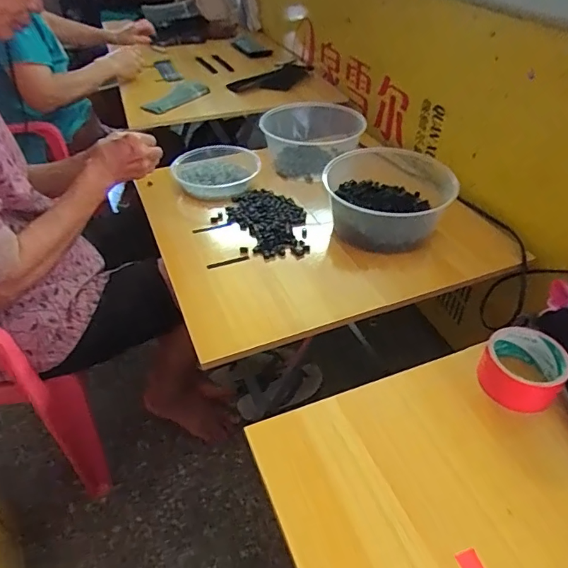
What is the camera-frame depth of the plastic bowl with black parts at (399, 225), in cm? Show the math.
Edge pixels: (323, 185), (459, 185)
Actual size parallel to the image plane ≈ 25.4 cm
Size in pixels = 459 − 323 = 136 px
Focal length ≈ 470 px
Depth = focal length × actual size ÷ size in pixels = 470 × 25.4 ÷ 136 = 87.8 cm
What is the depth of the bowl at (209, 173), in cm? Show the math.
Edge pixels: (169, 167), (261, 167)
Actual size parallel to the image plane ≈ 20.5 cm
Size in pixels = 261 − 169 = 92 px
Depth = focal length × actual size ÷ size in pixels = 470 × 20.5 ÷ 92 = 104.7 cm
